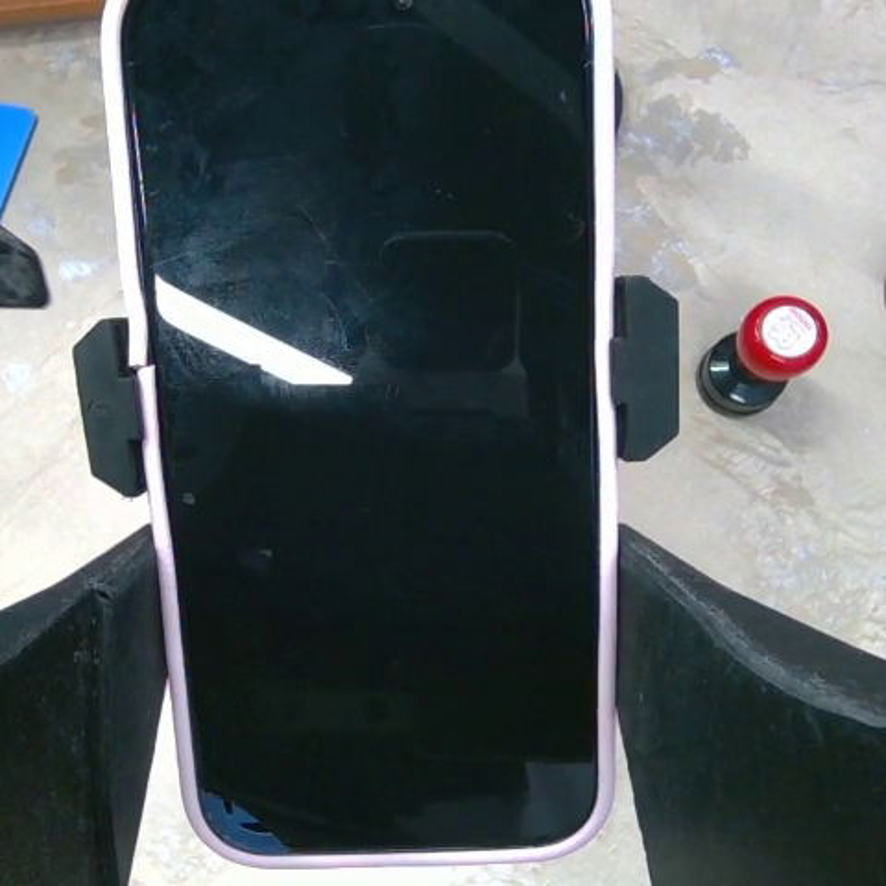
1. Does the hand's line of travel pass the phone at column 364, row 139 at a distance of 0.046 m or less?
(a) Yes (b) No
(b)
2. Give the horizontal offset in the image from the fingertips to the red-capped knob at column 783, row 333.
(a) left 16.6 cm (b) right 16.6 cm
(b)
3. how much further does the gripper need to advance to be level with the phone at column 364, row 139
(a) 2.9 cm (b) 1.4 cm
(a)
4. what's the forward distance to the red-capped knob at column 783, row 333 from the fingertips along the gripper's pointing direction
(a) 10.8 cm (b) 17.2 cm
(b)
